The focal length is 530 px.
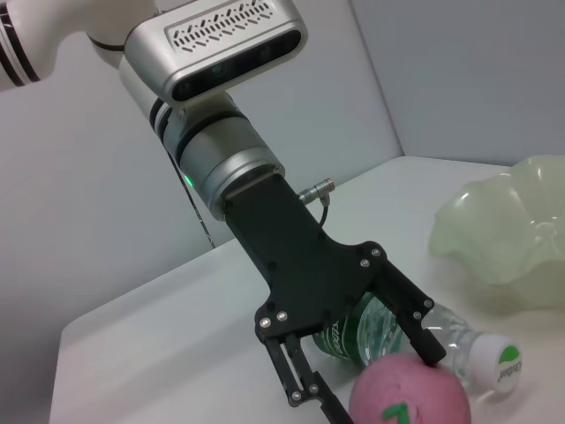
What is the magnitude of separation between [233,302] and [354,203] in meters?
0.249

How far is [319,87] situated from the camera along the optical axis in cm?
85.3

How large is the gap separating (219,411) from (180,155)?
220 millimetres

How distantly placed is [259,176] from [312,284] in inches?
3.09

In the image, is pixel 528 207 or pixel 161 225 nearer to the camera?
pixel 528 207

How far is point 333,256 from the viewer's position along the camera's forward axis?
0.290m

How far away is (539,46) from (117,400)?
549 mm

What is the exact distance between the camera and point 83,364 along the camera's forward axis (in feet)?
2.042

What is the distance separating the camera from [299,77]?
843 millimetres

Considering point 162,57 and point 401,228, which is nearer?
point 162,57

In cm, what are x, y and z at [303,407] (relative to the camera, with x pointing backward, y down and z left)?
(-39.9, 14.4, -1.1)

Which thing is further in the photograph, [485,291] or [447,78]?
[447,78]

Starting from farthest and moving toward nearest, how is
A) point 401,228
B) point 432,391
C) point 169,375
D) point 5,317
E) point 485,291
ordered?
point 5,317 > point 401,228 > point 169,375 > point 485,291 > point 432,391

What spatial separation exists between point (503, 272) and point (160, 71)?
32.7 centimetres

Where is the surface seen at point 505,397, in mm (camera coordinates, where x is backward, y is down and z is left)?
(-333, 113, -134)

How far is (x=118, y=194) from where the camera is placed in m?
0.793

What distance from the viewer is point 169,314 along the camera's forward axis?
2.157 ft

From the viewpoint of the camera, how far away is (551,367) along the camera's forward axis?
34.1cm

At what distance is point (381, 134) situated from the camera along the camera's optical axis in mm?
891

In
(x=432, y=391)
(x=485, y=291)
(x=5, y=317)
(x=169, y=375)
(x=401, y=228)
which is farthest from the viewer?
(x=5, y=317)

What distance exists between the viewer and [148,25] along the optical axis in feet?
0.879

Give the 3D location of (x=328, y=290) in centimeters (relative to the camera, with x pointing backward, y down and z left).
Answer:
(-27.9, 4.0, -2.1)

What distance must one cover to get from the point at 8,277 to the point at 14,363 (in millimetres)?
130
